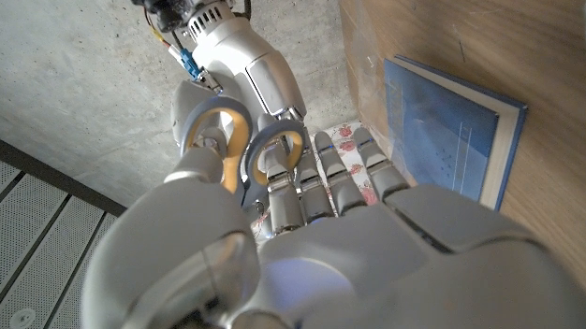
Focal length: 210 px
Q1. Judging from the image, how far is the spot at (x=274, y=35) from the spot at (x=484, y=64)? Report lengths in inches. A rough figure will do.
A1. Straight line: 27 inches.

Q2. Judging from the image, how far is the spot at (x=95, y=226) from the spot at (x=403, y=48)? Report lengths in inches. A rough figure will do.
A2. Straight line: 66 inches.

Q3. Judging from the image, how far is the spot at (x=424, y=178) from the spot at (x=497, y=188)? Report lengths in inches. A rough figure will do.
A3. Straight line: 4 inches.

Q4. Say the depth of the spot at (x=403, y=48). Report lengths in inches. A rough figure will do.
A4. Estimated at 13 inches.

